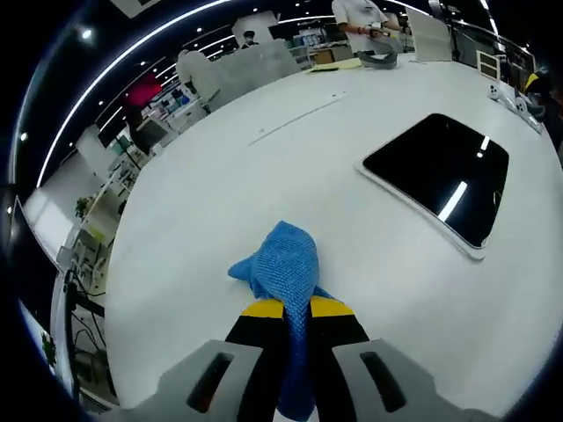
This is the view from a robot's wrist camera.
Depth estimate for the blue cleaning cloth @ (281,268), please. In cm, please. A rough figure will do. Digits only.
11
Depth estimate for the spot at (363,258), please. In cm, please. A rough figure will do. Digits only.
14
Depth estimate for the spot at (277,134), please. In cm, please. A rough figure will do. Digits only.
32
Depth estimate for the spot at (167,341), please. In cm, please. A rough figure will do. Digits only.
14
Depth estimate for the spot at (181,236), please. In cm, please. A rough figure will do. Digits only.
23
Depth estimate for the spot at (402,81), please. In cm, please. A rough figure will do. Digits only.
37
